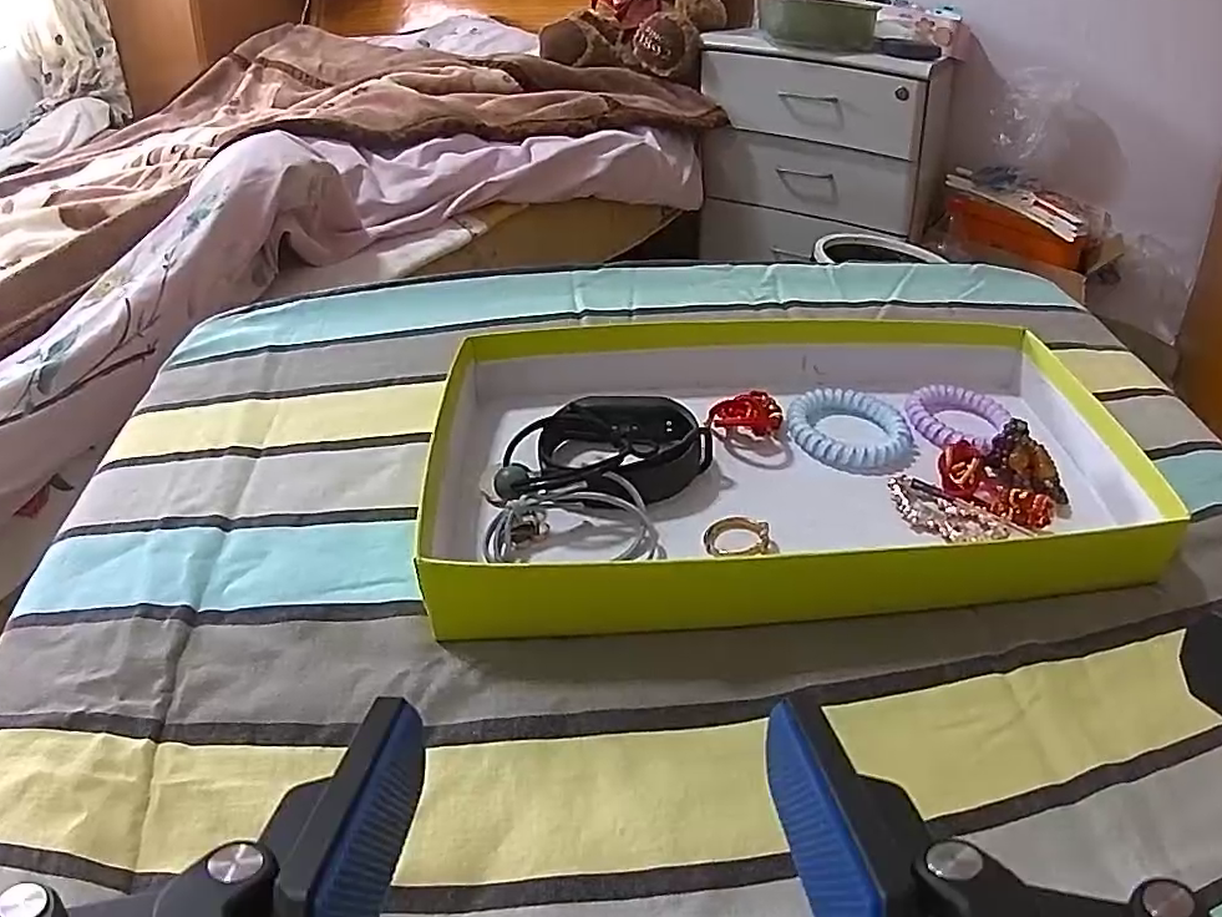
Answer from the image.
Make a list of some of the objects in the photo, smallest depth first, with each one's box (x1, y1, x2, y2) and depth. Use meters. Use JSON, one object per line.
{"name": "gray cable", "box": [482, 472, 664, 563], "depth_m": 0.271}
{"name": "green shallow box", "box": [415, 316, 1190, 640], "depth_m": 0.271}
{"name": "red hair tie", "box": [708, 390, 784, 440], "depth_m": 0.305}
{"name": "blue coil hair tie", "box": [786, 389, 914, 475], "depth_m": 0.311}
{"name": "black smart band", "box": [493, 396, 711, 503], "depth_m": 0.315}
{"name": "purple coil hair tie", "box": [904, 384, 1014, 452], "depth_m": 0.322}
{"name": "white nightstand", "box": [700, 31, 954, 262], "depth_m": 1.143}

